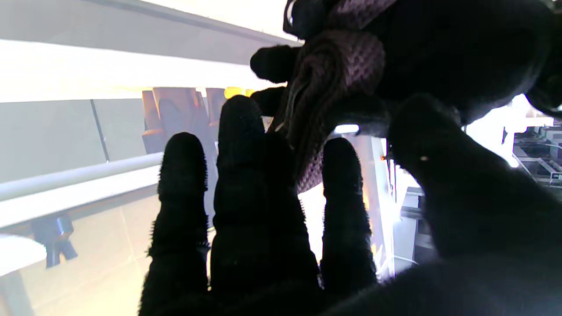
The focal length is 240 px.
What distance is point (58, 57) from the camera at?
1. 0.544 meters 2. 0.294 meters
2

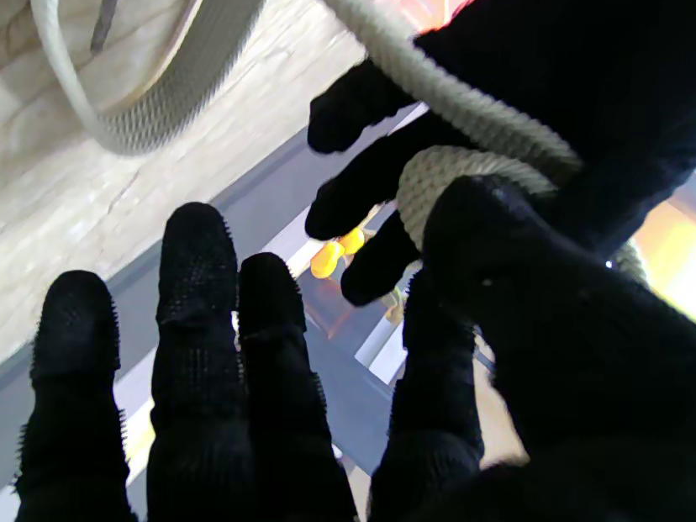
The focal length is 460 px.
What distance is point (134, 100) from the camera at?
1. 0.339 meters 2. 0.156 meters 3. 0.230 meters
3

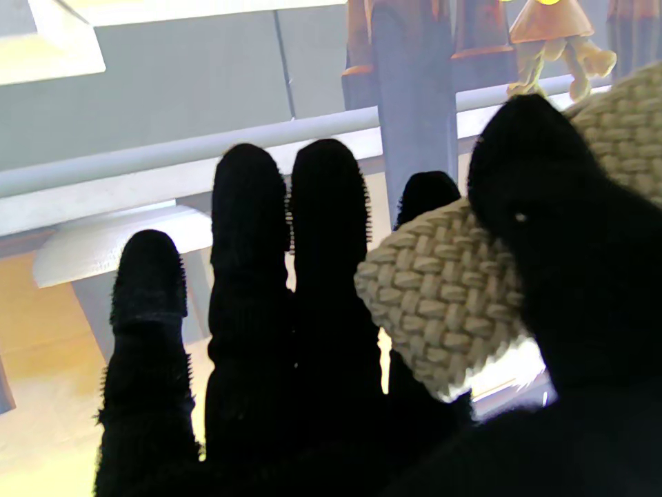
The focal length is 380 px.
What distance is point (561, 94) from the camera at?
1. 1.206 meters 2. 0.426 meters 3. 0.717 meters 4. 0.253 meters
2

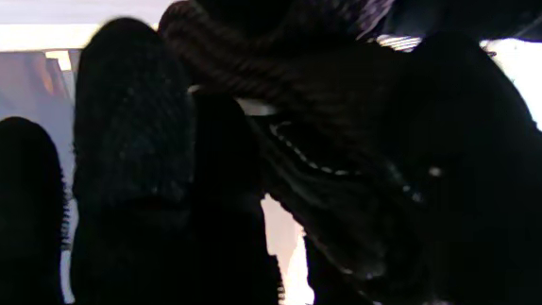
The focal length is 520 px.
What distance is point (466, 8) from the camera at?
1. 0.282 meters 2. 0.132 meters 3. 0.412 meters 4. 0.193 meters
2

